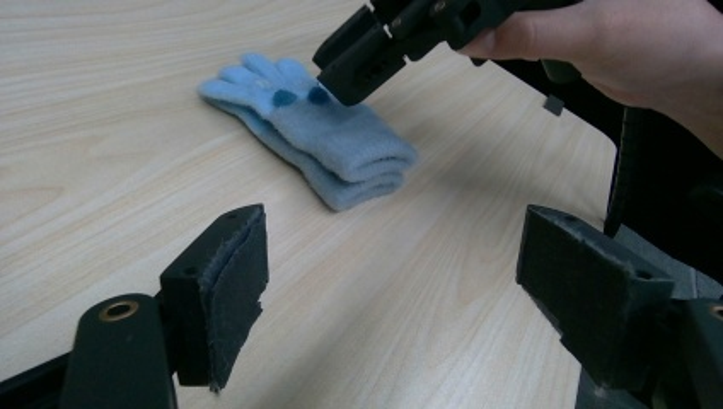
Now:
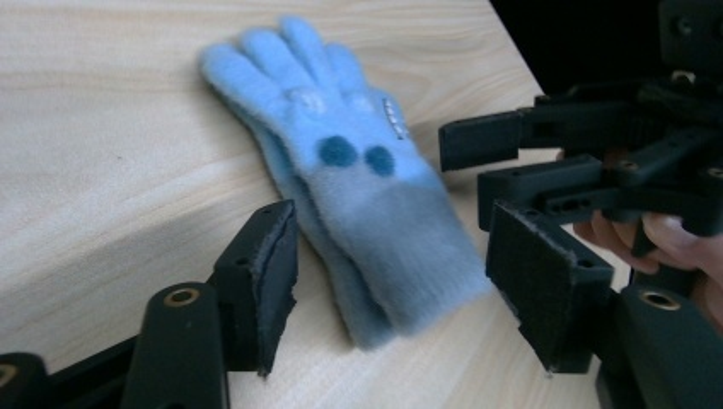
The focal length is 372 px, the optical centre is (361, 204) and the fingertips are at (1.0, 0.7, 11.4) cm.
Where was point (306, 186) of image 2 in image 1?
[270, 124]
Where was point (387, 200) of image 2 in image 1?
[326, 121]
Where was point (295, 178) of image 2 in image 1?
[263, 122]
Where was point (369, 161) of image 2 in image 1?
[310, 100]
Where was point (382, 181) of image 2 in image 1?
[321, 107]
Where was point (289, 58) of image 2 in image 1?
[247, 72]
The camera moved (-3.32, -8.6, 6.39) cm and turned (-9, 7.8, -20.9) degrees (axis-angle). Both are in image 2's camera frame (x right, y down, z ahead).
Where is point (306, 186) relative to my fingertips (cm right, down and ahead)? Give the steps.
Same point in image 1: (270, 124)
Lens distortion: small
With the camera's turn undone = (270, 124) rotated by (9, -7.8, 20.9) degrees = (258, 17)
Disparity in y = 17 − 186 = -169 px
Pixels from centre = 17 − 204 = -187 px
Depth = (focal length × move down − pixels from centre × move ahead) / disparity = (372 × (-8.6) − (-187) × 6.39) / (-169) = (-3199.2 − (-1194.93)) / (-169) = -2004.27 / (-169) = 11.9 cm
Right of the camera = (x − centre x) × depth / focal length = (306 − 361) × 11.9 / 372 = -1.8 cm
Down from the camera = (y − centre y) × depth / focal length = (186 − 204) × 11.9 / 372 = -0.6 cm
From the fingertips = (right, down, depth) − fingertips = (-1.8, -0.6, 11.9) − (1.0, 0.7, 11.4) = (-2.8, -1.3, 0.5) cm
Would the fingertips close on that exact spot? maybe
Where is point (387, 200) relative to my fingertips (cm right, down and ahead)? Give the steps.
Same point in image 1: (326, 121)
Lens distortion: small
With the camera's turn undone = (326, 121) rotated by (9, -7.8, 20.9) degrees = (317, 39)
Disparity in y = 39 − 200 = -161 px
Pixels from centre = 39 − 204 = -165 px
Depth = (focal length × move down − pixels from centre × move ahead) / disparity = (372 × (-8.6) − (-165) × 6.39) / (-161) = (-3199.2 − (-1054.35)) / (-161) = -2144.85 / (-161) = 13.3 cm
Right of the camera = (x − centre x) × depth / focal length = (387 − 361) × 13.3 / 372 = 0.9 cm
Down from the camera = (y − centre y) × depth / focal length = (200 − 204) × 13.3 / 372 = -0.1 cm
From the fingertips = (right, down, depth) − fingertips = (0.9, -0.1, 13.3) − (1.0, 0.7, 11.4) = (-0.1, -0.8, 1.9) cm
Would the fingertips close on that exact spot? no
